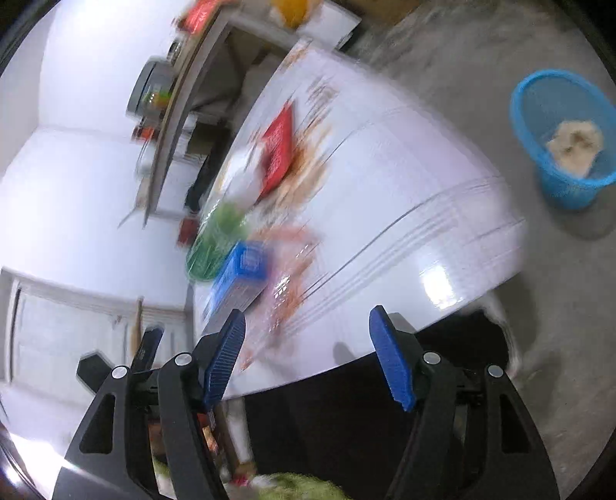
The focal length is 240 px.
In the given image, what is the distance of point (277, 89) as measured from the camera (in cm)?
37.6

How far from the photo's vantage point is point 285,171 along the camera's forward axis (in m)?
0.264

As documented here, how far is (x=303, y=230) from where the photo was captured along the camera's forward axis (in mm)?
211

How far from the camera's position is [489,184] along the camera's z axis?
0.325 feet

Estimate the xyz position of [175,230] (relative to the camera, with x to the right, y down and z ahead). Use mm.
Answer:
(-1040, -192, 1685)

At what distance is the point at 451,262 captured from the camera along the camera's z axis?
4.02 inches

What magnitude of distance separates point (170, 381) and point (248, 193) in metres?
0.236

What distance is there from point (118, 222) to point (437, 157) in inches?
81.70

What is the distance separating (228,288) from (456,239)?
218 millimetres

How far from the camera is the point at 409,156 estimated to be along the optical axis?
0.137 m

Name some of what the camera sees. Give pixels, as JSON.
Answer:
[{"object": "blue basket", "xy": [562, 138]}]

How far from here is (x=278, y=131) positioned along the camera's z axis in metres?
0.301

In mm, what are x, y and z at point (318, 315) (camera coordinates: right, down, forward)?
(10, 46, 172)

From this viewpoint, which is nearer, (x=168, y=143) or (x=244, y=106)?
(x=168, y=143)

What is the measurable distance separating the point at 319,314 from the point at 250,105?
132.3 centimetres

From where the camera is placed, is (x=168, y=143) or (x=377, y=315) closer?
(x=377, y=315)

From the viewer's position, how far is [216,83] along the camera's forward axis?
1.345 m

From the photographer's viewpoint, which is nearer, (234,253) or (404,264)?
(404,264)
